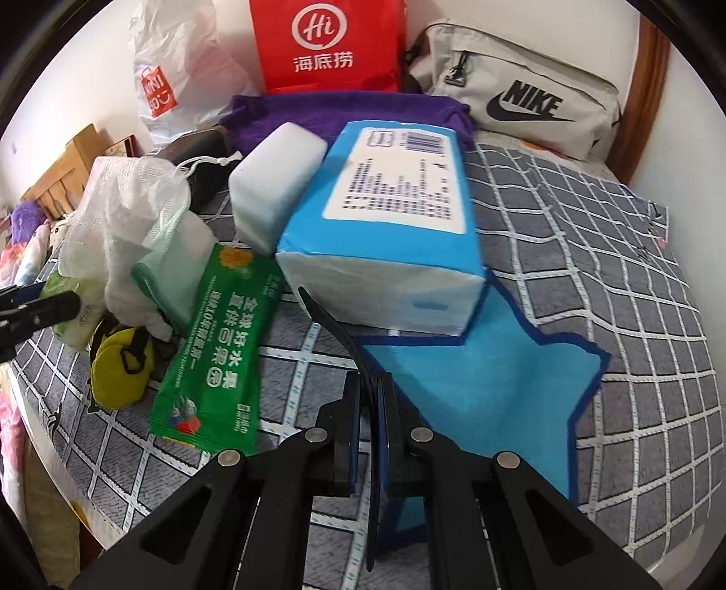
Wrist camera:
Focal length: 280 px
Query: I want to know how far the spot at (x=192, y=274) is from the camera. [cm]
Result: Around 14.1cm
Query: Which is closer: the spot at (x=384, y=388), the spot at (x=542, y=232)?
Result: The spot at (x=384, y=388)
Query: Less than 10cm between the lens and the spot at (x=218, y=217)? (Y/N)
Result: N
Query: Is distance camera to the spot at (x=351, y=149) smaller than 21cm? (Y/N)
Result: Y
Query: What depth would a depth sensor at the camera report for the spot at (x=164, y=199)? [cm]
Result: Around 10.8cm
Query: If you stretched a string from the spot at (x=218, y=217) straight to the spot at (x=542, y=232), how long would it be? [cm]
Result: Around 27.8cm
